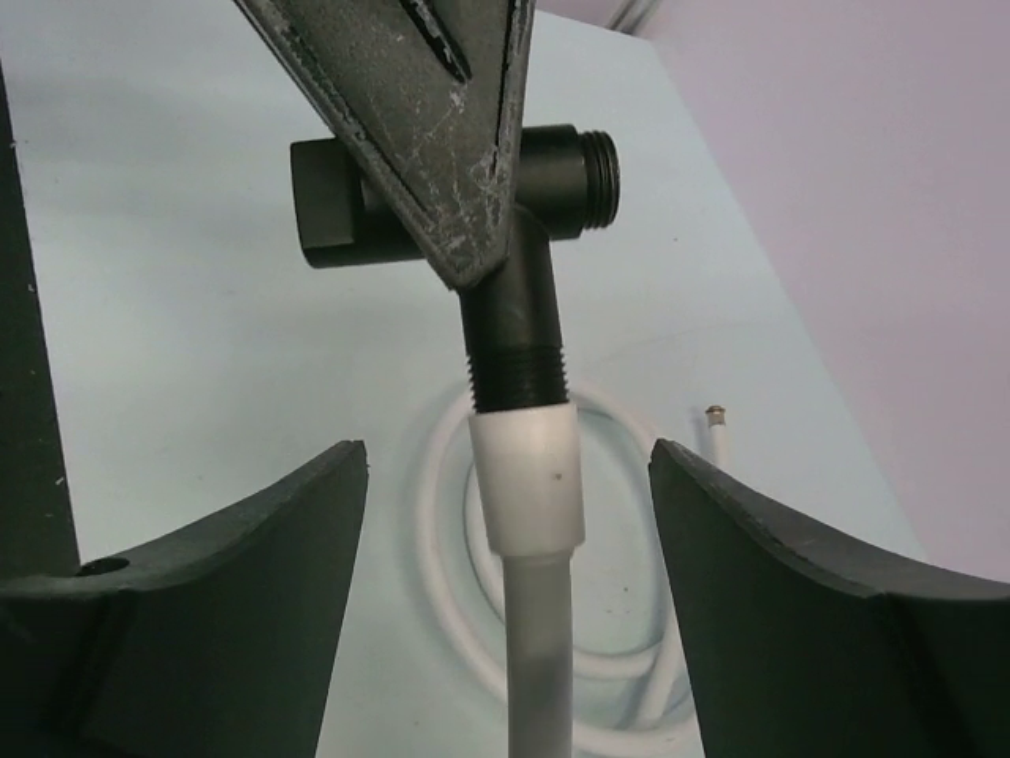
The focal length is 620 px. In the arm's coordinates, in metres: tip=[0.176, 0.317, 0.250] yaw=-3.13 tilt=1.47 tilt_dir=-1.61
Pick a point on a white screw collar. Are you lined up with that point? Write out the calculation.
White screw collar: at (529, 476)
Going straight down, the gripper lands at: (507, 453)
Offset right in the image ≈ -0.007 m (measured in the arm's xy plane; from this camera angle, the point appears right of the landing spot)
Offset up in the image ≈ -0.017 m
Image right, in the arm's axes = (cos(yaw), sin(yaw)) = (cos(-3.13), sin(-3.13)) = (-1.000, -0.012)
Image up, in the arm's axes = (-sin(yaw), cos(yaw)) = (0.012, -1.000)
Move = offset right × image right + offset up × image up = -0.007 × (-1.000, -0.012) + (-0.017) × (0.012, -1.000) = (0.007, 0.017) m
Target = tip + move = (0.176, 0.317) + (0.007, 0.017) = (0.183, 0.334) m
Length of the move = √(0.007² + 0.017²) = 0.018 m
Lined up (within 0.02 m)? 0.018 < 0.02, so yes
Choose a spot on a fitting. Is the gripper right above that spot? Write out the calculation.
Fitting: at (545, 176)
Going straight down, the gripper lands at: (507, 453)
Offset right in the image ≈ -0.018 m (measured in the arm's xy plane; from this camera angle, the point appears right of the landing spot)
Offset up in the image ≈ 0.034 m
Image right, in the arm's axes = (cos(yaw), sin(yaw)) = (cos(-3.13), sin(-3.13)) = (-1.000, -0.012)
Image up, in the arm's axes = (-sin(yaw), cos(yaw)) = (0.012, -1.000)
Move = offset right × image right + offset up × image up = -0.018 × (-1.000, -0.012) + 0.034 × (0.012, -1.000) = (0.018, -0.034) m
Target = tip + move = (0.176, 0.317) + (0.018, -0.034) = (0.194, 0.283) m
Length of the move = √(0.018² + (-0.034)²) = 0.038 m
Lined up (within 0.02 m)? 0.038 ≥ 0.02, so no
